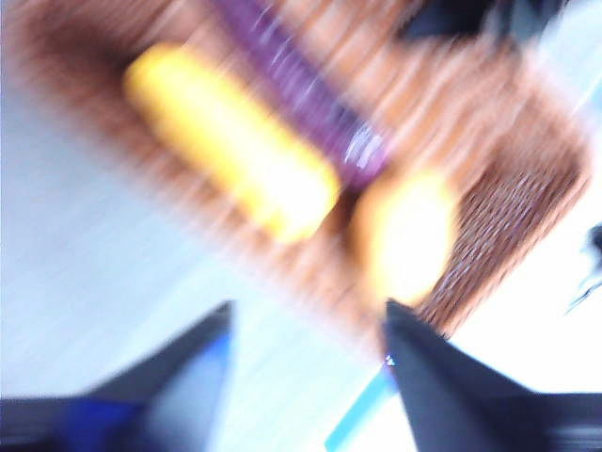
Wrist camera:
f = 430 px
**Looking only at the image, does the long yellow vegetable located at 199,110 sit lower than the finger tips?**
no

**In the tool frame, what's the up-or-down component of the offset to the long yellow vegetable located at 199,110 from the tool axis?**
up: 4.6 cm

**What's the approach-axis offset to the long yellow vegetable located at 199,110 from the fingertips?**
roughly 15.8 cm

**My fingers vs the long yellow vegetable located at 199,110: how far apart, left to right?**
left: 6.7 cm

